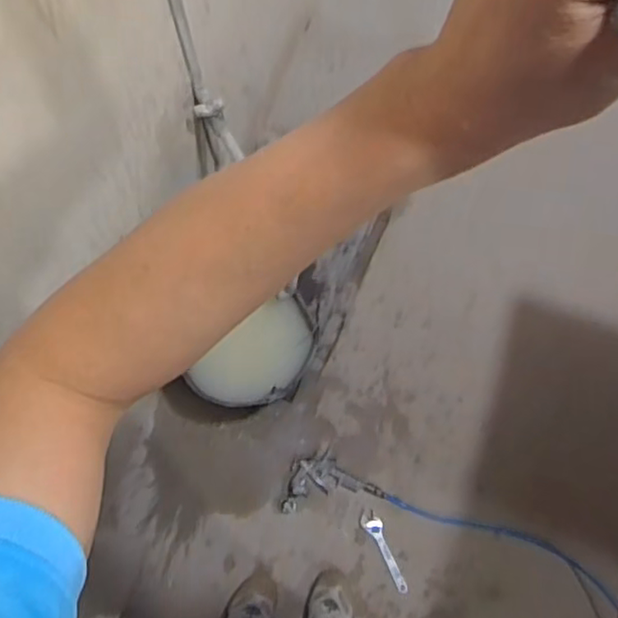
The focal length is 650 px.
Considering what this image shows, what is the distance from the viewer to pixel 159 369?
325 mm

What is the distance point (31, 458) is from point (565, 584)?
148.1 centimetres

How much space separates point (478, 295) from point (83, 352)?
5.042 ft

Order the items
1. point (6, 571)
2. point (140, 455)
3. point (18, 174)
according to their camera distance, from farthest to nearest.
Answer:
point (140, 455)
point (18, 174)
point (6, 571)

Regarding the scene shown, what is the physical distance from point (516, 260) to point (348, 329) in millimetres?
473

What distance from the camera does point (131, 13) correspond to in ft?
3.24

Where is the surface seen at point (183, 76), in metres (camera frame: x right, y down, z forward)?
(-0.235, -0.436, 1.217)

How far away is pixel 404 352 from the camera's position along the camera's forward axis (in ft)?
5.57

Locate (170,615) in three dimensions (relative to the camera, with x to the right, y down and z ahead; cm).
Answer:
(-31.3, 69.3, 146.3)

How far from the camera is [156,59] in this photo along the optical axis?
3.633ft

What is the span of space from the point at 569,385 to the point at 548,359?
8.1 cm

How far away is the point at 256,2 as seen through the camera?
1417mm

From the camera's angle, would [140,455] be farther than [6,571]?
Yes

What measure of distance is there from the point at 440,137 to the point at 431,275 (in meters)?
1.51

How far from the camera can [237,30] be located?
57.09 inches

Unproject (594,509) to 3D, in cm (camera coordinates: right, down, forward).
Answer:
(71.8, 50.3, 163.0)

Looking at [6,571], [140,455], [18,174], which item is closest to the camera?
[6,571]

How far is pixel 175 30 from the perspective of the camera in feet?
3.72

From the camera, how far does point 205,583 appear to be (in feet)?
4.88

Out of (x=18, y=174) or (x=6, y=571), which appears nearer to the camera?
(x=6, y=571)

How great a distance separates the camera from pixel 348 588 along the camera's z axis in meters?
1.46

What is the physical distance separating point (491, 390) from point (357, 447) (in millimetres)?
430
